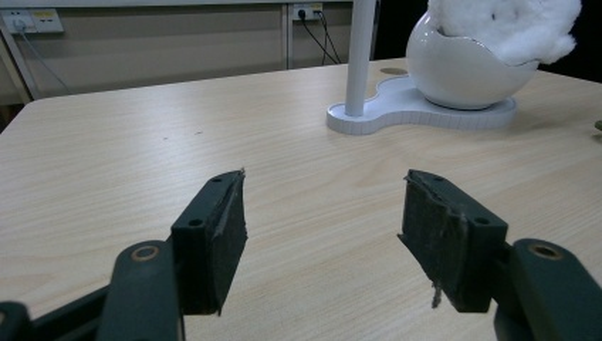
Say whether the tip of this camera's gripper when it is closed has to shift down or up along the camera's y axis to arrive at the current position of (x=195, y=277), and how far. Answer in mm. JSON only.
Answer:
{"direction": "down", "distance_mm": 17}

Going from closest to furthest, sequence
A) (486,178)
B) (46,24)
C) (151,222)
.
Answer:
1. (151,222)
2. (486,178)
3. (46,24)

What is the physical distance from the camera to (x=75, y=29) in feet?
4.078

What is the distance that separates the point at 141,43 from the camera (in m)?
1.374

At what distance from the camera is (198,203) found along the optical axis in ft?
0.263

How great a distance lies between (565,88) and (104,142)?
634mm

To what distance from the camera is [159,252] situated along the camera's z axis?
6.8 centimetres

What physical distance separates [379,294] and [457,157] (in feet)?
0.590

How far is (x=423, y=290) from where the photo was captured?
0.524 ft

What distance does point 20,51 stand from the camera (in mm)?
1202

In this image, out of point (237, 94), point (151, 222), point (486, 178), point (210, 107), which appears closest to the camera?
point (151, 222)

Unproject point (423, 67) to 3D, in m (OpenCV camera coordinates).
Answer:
(0.133, -0.111, 0.332)

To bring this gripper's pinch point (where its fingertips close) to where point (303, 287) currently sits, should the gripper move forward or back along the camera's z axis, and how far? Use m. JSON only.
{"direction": "forward", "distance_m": 0.047}

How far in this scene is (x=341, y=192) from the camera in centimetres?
23.3

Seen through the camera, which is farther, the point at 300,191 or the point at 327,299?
the point at 300,191

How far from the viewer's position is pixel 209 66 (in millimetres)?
1558

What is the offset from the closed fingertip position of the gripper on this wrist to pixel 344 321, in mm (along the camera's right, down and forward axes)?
(11, 64, 31)

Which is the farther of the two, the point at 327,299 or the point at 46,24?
the point at 46,24

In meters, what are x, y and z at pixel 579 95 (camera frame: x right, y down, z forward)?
(0.403, -0.108, 0.442)

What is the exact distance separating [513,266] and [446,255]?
0.054ft

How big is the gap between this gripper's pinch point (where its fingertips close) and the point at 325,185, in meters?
0.128

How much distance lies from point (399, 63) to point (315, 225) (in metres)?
0.508

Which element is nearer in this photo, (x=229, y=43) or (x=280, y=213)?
(x=280, y=213)

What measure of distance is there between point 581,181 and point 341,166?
0.645 feet

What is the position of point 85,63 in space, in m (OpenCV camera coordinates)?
(-0.926, -0.463, 1.316)

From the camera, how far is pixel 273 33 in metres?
1.620

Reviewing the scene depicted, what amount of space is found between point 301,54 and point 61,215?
1683 millimetres
